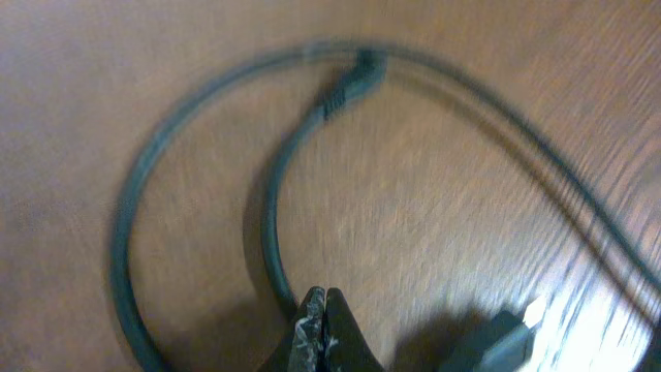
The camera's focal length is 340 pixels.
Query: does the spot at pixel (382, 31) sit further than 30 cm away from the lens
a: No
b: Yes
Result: a
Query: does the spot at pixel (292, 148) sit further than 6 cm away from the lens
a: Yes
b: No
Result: a
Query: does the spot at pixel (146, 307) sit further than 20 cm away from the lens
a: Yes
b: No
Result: b
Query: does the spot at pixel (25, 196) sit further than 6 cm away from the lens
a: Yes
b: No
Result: a
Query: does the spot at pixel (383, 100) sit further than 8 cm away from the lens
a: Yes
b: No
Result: a
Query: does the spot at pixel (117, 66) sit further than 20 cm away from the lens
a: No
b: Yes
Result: a
